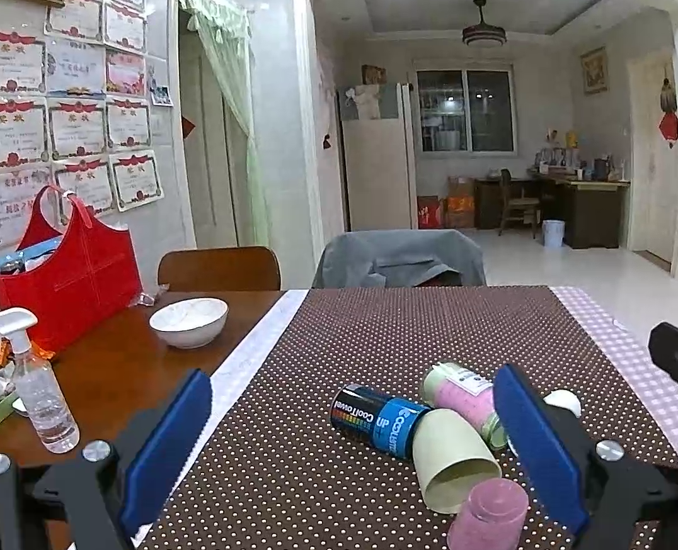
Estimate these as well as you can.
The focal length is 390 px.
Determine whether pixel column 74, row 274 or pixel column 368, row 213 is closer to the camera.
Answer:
pixel column 74, row 274
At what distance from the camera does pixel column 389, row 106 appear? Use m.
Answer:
roughly 3.75 m
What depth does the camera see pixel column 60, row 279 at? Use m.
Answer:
roughly 0.73 m
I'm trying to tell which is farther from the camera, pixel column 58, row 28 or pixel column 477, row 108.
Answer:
pixel column 477, row 108
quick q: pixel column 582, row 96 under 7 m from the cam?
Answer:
yes
